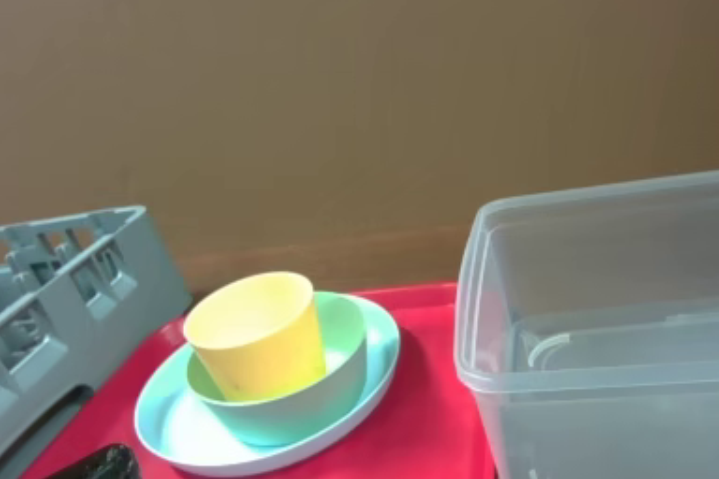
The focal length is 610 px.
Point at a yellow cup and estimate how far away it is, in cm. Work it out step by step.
Position in the image: (253, 332)
Opposite edges: (192, 349), (320, 326)
Span in the image = sqrt((320 - 192)^2 + (349 - 326)^2) = 130 px
Real span ≈ 6.9 cm
Distance = focal length * real span / span in the image = 610 * 6.9 / 130 = 32.4 cm
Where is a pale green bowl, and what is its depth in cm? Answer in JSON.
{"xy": [274, 421], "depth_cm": 34.5}
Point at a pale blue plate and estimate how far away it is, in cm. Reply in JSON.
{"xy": [182, 433], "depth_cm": 39.7}
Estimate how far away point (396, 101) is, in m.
0.591
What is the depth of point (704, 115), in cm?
56.1
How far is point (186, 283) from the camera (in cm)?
63.1
